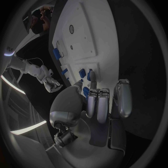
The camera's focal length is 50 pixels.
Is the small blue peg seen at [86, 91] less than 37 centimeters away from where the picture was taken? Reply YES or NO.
YES
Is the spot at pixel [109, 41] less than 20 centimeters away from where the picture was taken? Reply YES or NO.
YES
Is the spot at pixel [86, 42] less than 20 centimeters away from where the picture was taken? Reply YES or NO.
YES
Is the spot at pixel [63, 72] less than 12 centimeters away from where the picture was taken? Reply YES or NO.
NO
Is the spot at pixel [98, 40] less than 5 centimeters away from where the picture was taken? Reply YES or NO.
NO
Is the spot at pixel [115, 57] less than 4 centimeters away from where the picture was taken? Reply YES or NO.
NO
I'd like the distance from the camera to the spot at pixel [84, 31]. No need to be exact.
9 centimeters
